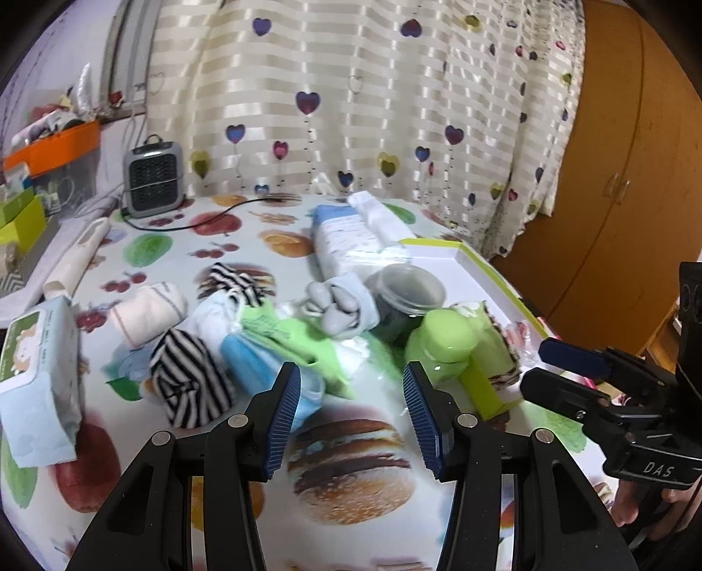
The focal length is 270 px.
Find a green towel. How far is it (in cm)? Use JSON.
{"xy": [276, 337], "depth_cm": 18.1}
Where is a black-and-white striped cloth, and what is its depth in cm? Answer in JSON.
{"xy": [188, 381], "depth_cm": 15.6}
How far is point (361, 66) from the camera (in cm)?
47.1
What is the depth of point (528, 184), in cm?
77.9
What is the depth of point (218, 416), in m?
0.169
